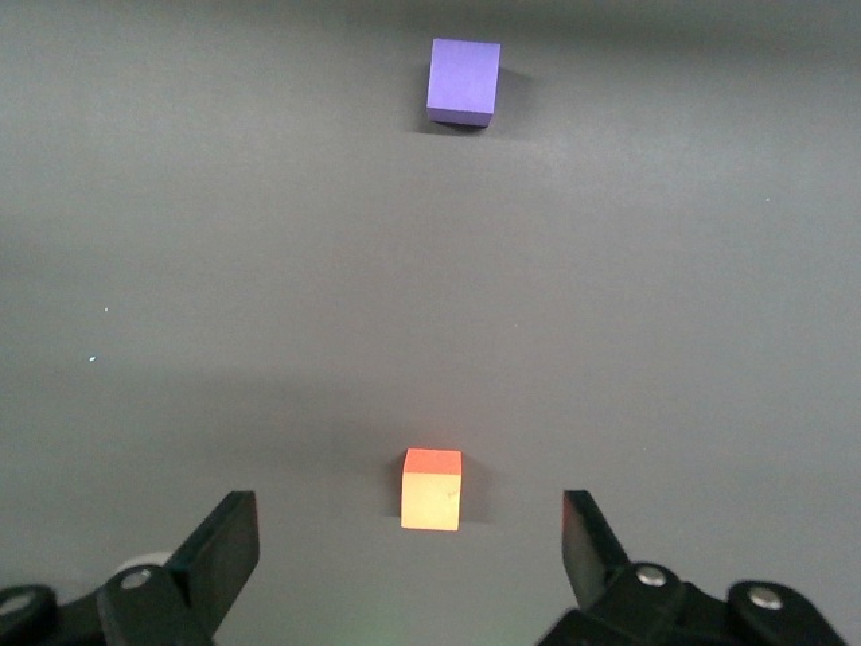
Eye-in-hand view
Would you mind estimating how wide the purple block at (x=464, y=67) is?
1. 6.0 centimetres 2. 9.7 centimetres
1
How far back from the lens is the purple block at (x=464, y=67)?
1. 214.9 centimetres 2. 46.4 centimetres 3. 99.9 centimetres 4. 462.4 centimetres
2
